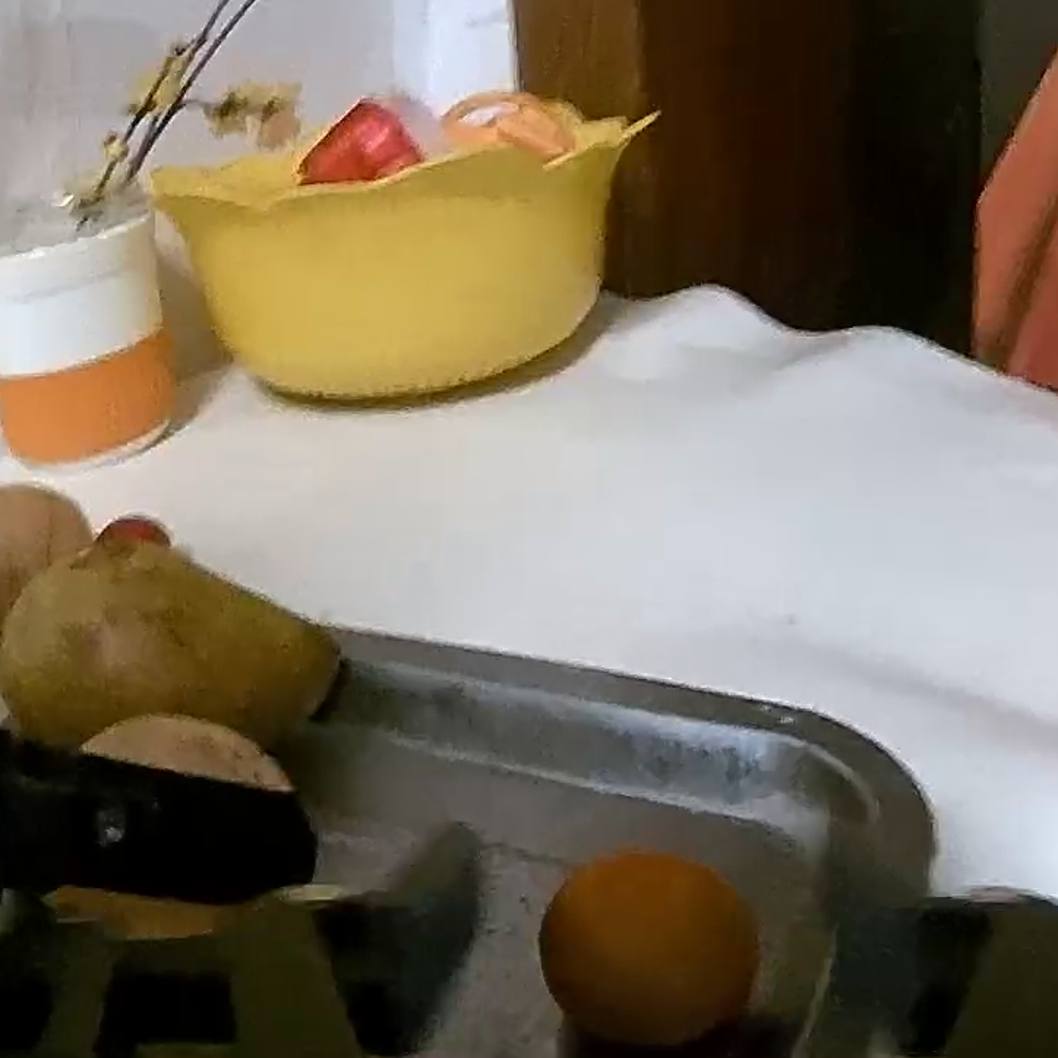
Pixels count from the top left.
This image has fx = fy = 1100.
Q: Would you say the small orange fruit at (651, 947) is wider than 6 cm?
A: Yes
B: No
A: B
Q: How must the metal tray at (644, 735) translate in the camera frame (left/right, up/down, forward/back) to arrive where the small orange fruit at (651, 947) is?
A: Right by 0.2 cm, down by 1.5 cm and back by 8.8 cm
